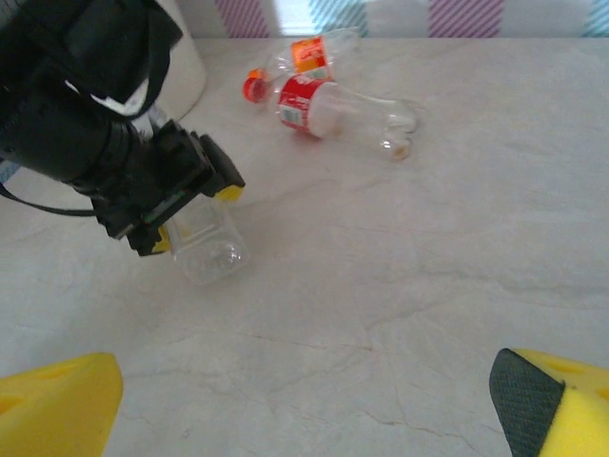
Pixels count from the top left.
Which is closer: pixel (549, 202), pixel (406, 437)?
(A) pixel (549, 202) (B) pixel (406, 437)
(B) pixel (406, 437)
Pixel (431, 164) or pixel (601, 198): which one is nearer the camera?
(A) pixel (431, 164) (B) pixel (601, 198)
(B) pixel (601, 198)
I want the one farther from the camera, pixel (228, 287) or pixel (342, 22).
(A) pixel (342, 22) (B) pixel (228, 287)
(A) pixel (342, 22)
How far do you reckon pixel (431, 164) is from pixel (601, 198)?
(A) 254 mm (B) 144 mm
(B) 144 mm
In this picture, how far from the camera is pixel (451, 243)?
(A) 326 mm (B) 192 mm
(A) 326 mm
